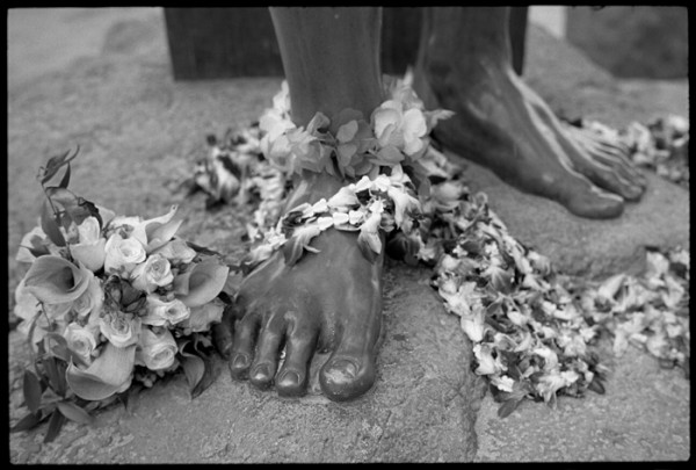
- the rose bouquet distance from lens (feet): 5
